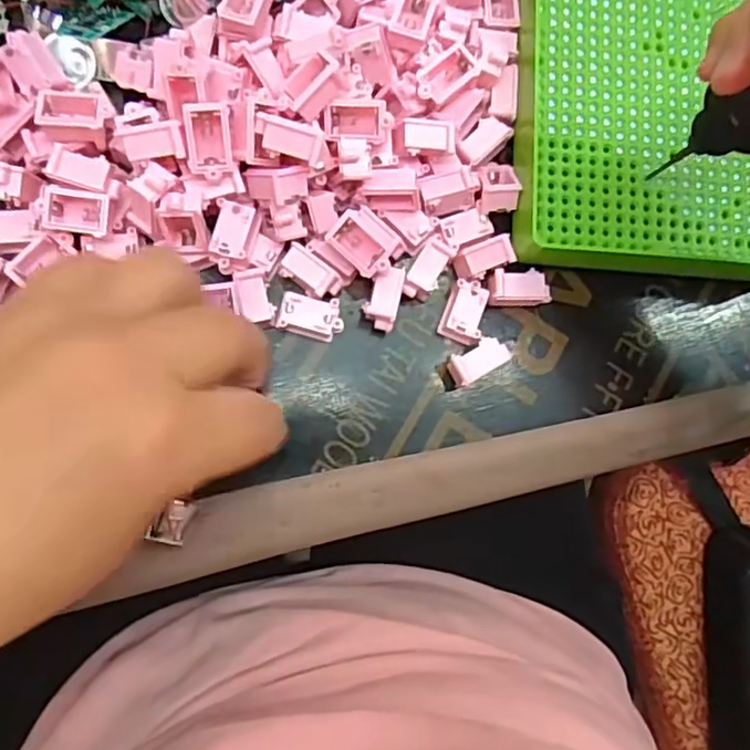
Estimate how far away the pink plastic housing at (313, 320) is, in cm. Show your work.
Edge pixels: (277, 311), (344, 325)
True size ≈ 3.2 cm
Size in pixels = √((344 - 277)² + (325 - 311)²) = 68 px
Focal length ≈ 670 px
Distance from the camera = focal length × true size / size in pixels = 670 × 3.2 / 68 = 31.5 cm
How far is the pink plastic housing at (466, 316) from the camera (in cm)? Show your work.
Edge pixels: (479, 281), (456, 342)
True size ≈ 3.1 cm
Size in pixels = √((479 - 456)² + (342 - 281)²) = 65 px
Distance from the camera = focal length × true size / size in pixels = 670 × 3.1 / 65 = 32.0 cm
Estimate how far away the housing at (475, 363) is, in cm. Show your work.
Edge pixels: (450, 377), (506, 345)
True size ≈ 3.0 cm
Size in pixels = √((506 - 450)² + (377 - 345)²) = 64 px
Distance from the camera = focal length × true size / size in pixels = 670 × 3.0 / 64 = 31.4 cm
